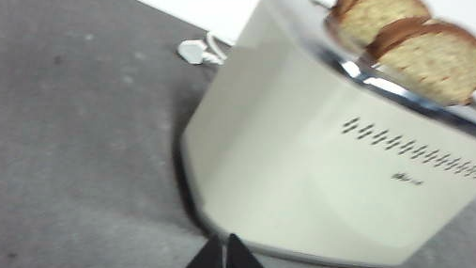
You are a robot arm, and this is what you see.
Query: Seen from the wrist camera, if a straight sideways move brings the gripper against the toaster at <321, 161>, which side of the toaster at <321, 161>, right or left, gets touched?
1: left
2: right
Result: 1: left
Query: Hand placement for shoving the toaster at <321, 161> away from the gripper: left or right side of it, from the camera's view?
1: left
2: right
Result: 1: left
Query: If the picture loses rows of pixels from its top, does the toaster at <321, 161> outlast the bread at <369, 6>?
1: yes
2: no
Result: 1: yes
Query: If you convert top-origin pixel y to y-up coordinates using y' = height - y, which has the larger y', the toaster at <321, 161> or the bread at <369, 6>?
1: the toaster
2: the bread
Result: 2: the bread
